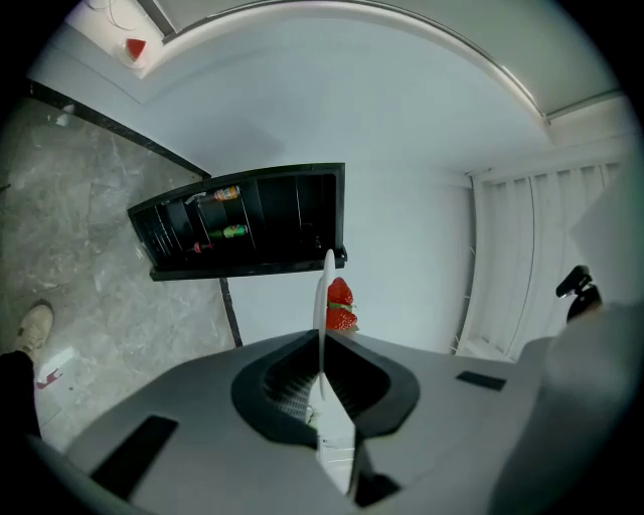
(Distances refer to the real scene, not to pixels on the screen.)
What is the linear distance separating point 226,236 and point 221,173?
2.851 feet

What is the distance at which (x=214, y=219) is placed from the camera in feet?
2.097

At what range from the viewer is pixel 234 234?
0.643 m

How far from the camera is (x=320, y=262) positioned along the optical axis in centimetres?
59.6

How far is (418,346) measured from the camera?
4.500 ft

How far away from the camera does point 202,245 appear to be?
64.1cm

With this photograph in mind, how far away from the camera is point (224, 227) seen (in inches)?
25.98

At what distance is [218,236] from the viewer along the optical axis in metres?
0.647

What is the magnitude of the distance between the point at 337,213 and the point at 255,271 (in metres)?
0.391

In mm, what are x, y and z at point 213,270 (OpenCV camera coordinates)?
(-456, 54, 560)

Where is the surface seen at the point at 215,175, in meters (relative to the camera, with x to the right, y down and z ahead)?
(-0.940, -0.725, 1.086)

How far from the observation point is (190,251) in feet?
2.084

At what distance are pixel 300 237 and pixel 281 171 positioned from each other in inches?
12.30

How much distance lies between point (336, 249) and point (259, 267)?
31.7cm

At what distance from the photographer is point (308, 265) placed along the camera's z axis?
0.592 m

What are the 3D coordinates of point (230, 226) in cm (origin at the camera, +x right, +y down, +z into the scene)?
(-43.5, -14.6, 65.4)
